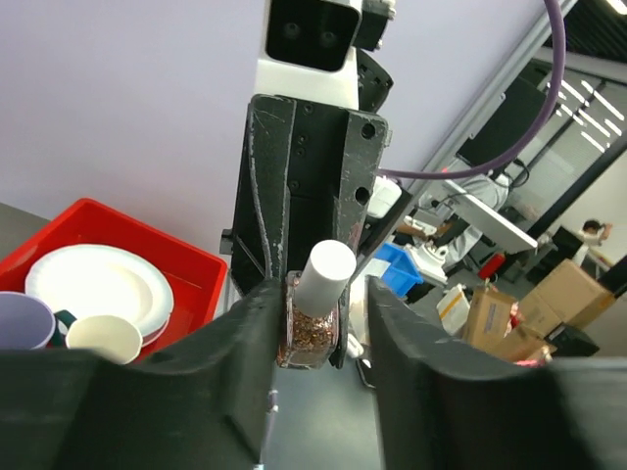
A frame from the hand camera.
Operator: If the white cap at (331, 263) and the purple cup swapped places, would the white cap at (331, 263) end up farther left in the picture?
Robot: yes
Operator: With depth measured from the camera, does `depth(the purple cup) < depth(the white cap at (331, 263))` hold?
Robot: no
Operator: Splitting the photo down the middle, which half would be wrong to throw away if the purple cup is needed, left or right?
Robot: left
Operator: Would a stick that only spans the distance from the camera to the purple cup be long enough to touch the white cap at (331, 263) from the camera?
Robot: yes
